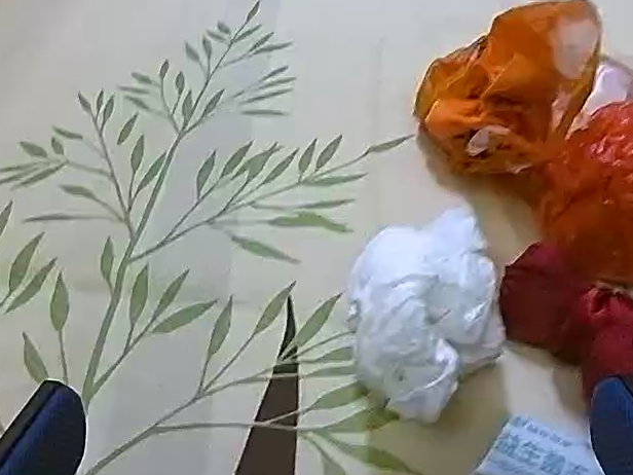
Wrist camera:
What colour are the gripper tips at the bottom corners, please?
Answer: They are dark navy blue, close to black.
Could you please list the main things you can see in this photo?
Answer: There are several crumpled plastic bags or cloth-like wads, a printed packet or piece of paper, and a surface with a leafy pattern, with gripper tips at the edges.
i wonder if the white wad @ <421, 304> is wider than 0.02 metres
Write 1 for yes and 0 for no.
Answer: 1
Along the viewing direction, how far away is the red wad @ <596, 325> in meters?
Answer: 0.15 metres
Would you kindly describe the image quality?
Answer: The image is a little soft and grainy, but the main things can still be made out.
